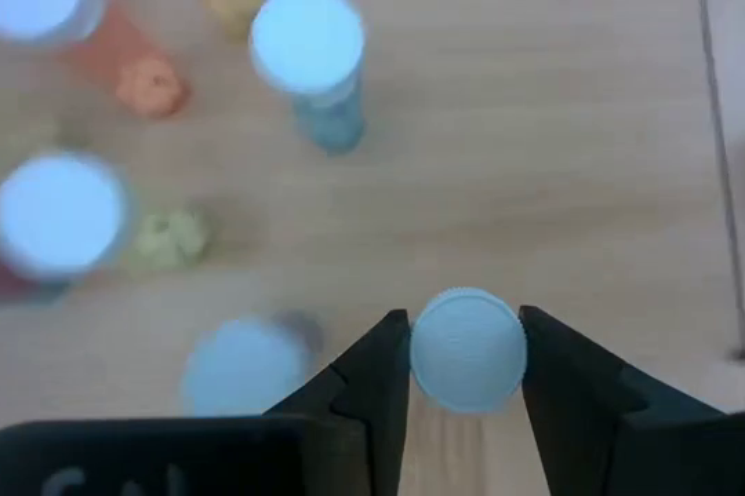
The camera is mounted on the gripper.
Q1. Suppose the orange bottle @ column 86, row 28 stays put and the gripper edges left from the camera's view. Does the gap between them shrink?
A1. Yes.

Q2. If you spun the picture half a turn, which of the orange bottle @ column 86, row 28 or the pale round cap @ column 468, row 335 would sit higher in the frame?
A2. The pale round cap.

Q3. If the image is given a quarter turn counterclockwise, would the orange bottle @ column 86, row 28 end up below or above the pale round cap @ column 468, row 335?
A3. Below.

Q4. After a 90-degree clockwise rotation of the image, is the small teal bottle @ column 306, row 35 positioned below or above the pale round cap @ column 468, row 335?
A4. Above.

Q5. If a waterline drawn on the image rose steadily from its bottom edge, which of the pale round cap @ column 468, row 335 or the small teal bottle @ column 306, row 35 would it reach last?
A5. The small teal bottle.

